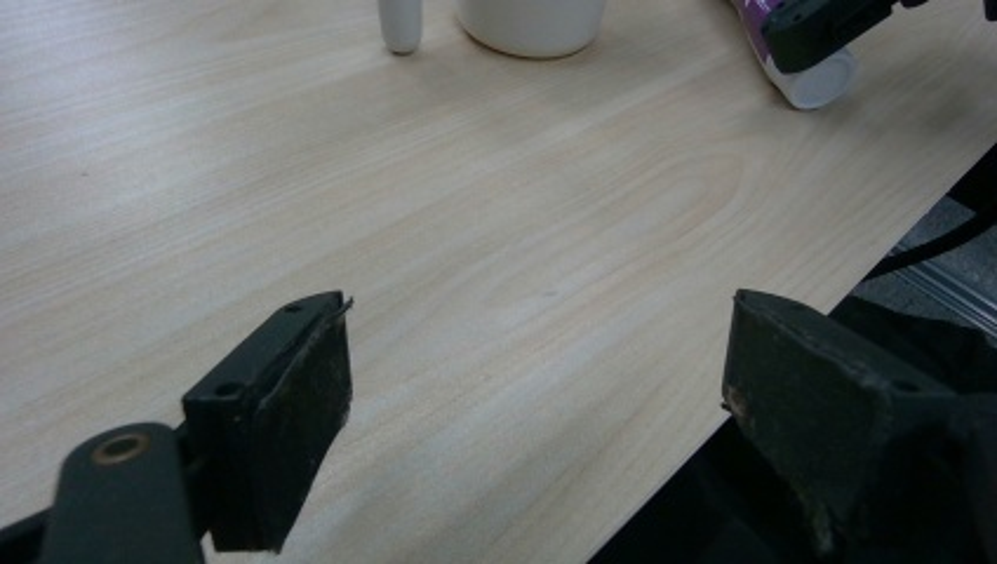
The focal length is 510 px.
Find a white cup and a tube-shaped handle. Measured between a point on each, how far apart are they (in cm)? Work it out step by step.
White cup: at (527, 29), depth ≈ 21.9 cm
Tube-shaped handle: at (403, 45), depth ≈ 22.0 cm
Gap in the image plane ≈ 5.4 cm
Depth gap = 22.0 - 21.9 = 0.1 cm
Total distance = √(gap in the image plane² + depth gap²) = √(5.4² + 0.1²) = 5.4 cm
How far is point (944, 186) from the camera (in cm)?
20.8
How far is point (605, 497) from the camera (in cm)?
12.1
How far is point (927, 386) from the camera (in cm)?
6.1
